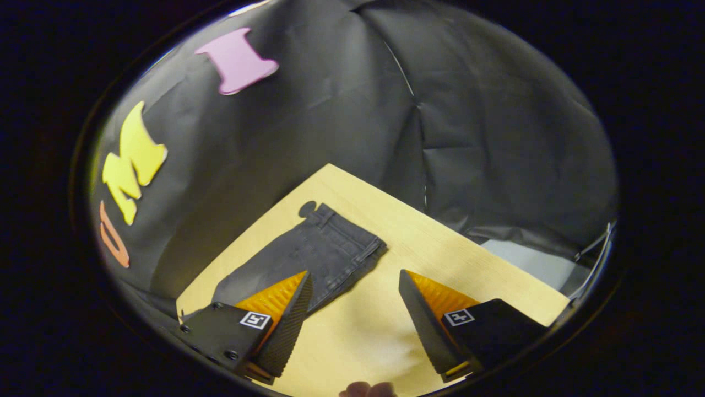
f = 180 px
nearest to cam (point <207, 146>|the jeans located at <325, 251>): The jeans located at <325, 251>.
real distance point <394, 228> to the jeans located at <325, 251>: 11.2 centimetres.
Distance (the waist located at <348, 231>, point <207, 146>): 45.5 centimetres.
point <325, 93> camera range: 44.1 centimetres.
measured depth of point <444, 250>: 18.6 centimetres.
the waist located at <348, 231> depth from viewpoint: 27.2 centimetres.
